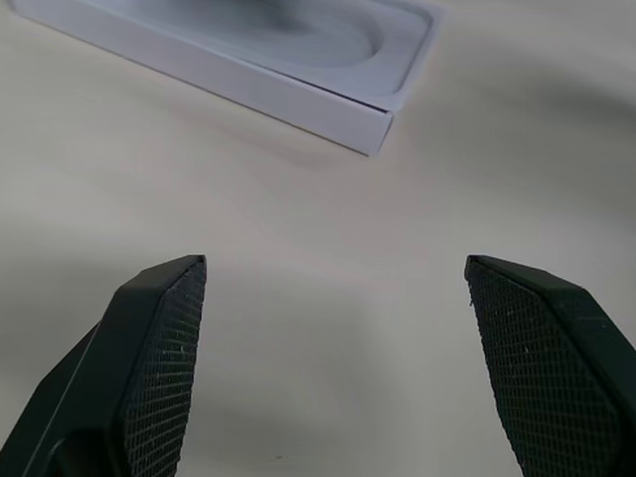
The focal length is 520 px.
Prompt: Distance, the box at [265, 38] to pixel [520, 459]? Tell me briefly.
Response: Roughly 197 mm.

Prompt: From where this photo was taken, how far away is the box at [265, 38]? Answer in a sentence.
Response: I'd say 225 mm.

Prompt: What is the direct line distance between pixel [340, 103] and pixel [567, 438]? Answer in a sentence.
Response: My estimate is 148 mm.

Prompt: Pick the farther one: pixel [567, 438] or pixel [416, 73]. Tell me briefly.
Response: Pixel [416, 73], I'd say.

Prompt: Work out how far pixel [211, 16] is from the camera's viewpoint. Answer in a sentence.
Response: It's 226 mm away.

